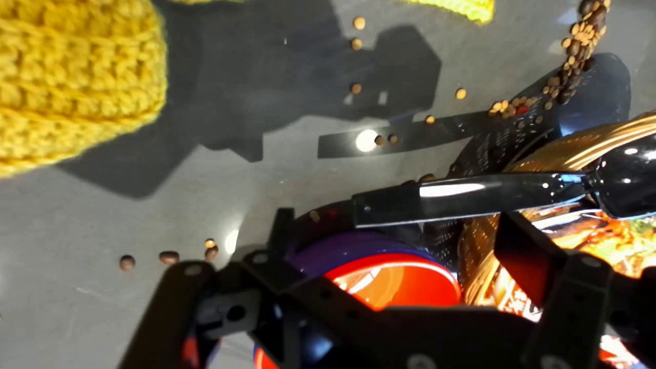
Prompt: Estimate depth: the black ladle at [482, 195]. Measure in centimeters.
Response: 18.3

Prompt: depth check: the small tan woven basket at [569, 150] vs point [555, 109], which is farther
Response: point [555, 109]

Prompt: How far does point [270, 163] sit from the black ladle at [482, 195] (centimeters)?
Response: 11.3

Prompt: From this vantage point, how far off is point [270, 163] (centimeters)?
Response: 21.4

